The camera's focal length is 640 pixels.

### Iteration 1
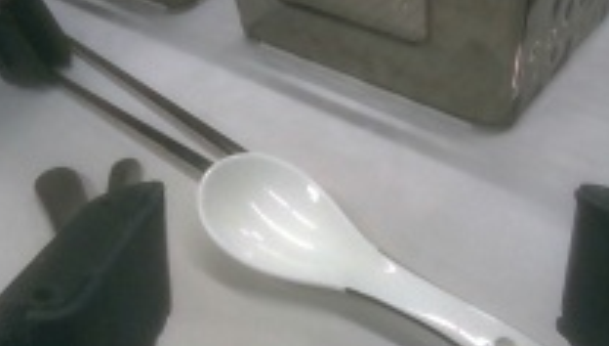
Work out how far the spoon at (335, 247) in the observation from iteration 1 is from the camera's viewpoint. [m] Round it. 0.22 m

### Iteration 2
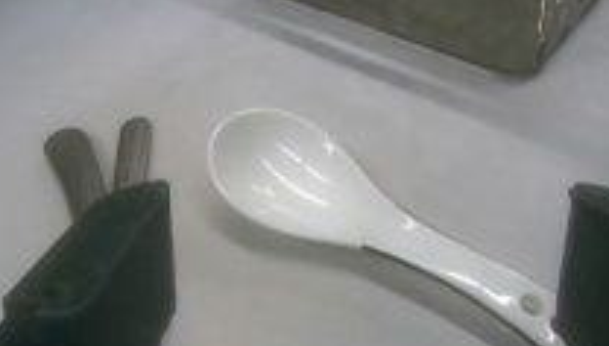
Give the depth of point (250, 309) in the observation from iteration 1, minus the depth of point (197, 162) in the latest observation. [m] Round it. -0.03 m

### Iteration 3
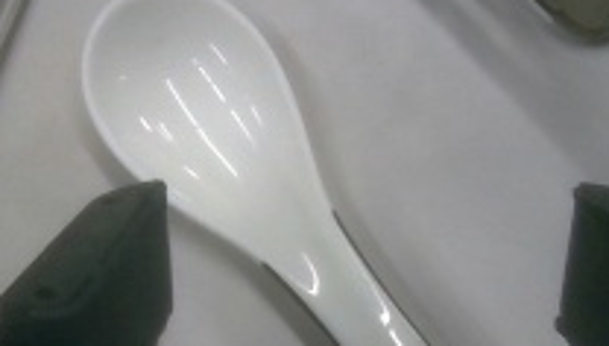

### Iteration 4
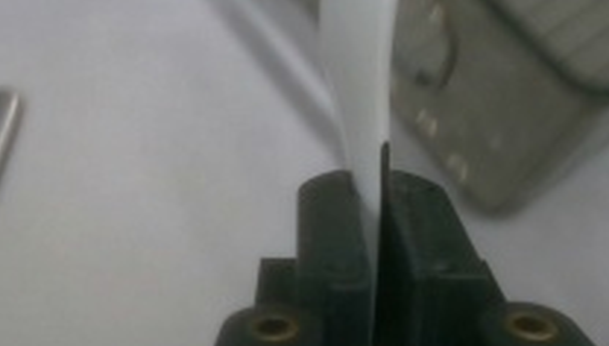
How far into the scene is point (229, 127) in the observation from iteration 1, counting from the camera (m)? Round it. 0.28 m

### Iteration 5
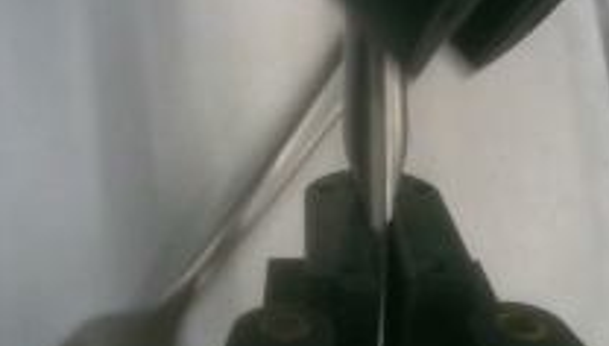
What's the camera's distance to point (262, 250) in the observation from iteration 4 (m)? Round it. 0.18 m
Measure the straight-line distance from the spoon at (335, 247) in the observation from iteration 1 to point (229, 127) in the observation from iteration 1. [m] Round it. 0.09 m
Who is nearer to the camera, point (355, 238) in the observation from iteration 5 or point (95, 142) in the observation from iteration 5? point (355, 238) in the observation from iteration 5
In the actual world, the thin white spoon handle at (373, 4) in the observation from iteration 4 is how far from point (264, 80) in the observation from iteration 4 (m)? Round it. 0.12 m
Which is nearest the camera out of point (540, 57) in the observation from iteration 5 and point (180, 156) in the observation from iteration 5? point (180, 156) in the observation from iteration 5
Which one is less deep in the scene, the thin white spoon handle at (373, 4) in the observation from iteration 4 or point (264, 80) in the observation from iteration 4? the thin white spoon handle at (373, 4) in the observation from iteration 4
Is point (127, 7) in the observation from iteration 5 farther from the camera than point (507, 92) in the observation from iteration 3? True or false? false
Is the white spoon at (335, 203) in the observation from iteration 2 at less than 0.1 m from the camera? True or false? false
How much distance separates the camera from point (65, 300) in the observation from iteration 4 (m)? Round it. 0.18 m
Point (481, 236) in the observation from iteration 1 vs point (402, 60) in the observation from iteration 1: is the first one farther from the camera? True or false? false
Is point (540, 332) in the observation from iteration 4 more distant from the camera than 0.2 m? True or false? false
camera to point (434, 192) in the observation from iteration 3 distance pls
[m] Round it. 0.15 m
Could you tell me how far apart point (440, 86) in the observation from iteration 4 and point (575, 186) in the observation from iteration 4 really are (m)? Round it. 0.06 m
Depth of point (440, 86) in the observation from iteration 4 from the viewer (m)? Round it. 0.16 m
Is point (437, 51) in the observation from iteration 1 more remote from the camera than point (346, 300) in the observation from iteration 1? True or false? true
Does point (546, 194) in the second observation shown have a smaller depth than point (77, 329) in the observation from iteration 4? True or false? false
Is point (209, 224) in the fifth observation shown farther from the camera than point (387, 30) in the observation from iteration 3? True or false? false
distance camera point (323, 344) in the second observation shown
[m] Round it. 0.19 m
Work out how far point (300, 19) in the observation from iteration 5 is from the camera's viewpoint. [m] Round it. 0.15 m
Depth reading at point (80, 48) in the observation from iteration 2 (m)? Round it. 0.31 m
